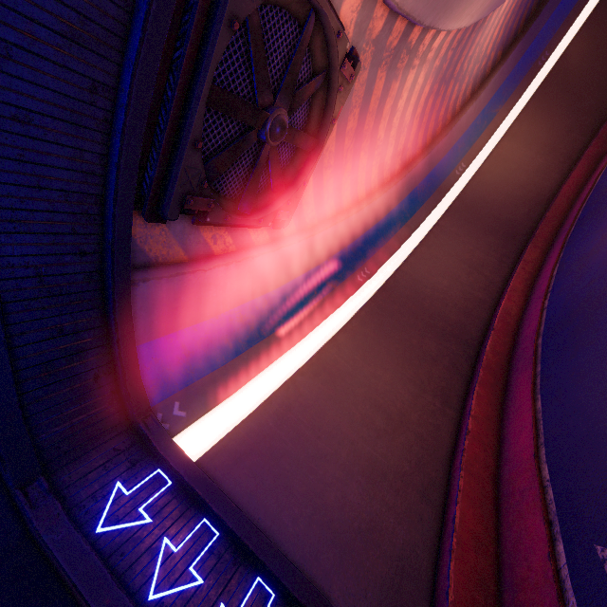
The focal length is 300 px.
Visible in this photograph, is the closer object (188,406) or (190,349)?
(188,406)

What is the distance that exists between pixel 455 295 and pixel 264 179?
14948 millimetres

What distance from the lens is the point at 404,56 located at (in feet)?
42.5

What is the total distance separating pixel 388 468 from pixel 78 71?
1186cm

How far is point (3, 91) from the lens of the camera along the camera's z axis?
4043 millimetres

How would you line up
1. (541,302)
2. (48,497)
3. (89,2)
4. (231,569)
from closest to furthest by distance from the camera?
(89,2)
(48,497)
(231,569)
(541,302)

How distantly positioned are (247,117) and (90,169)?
353cm

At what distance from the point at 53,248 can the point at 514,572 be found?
40.4ft

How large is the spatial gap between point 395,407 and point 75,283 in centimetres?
1107

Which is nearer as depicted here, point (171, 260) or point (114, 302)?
point (114, 302)

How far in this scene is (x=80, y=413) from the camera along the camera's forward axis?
6.04m

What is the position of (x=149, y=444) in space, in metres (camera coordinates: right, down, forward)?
(-3.36, 3.07, 6.61)

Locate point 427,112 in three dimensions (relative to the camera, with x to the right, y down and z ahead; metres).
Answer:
(8.26, -12.76, 20.27)

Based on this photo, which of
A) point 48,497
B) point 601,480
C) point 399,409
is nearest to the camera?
point 48,497

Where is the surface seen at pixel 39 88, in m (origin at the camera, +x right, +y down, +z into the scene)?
(-3.75, -3.05, 4.31)

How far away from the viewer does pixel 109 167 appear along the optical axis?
5.54 meters

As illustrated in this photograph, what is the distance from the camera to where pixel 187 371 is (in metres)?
8.55

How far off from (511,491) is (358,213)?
45.6ft

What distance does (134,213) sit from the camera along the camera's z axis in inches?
275

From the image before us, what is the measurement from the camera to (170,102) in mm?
5598

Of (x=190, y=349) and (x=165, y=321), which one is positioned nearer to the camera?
(x=165, y=321)

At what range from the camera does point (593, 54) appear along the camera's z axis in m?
27.6

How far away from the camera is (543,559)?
6926mm
